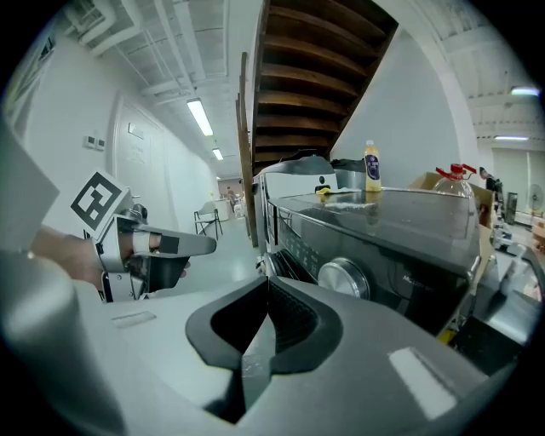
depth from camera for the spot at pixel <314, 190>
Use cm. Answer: 74.8 centimeters.
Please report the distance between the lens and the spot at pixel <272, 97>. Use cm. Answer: 92.8 centimeters.
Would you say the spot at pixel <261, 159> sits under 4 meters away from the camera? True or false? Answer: True.
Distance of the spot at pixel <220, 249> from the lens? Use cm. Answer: 195.1 centimeters.
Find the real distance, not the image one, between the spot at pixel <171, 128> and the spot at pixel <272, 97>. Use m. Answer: 1.916 meters.
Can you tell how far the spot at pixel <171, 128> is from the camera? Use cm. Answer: 162.9 centimeters.
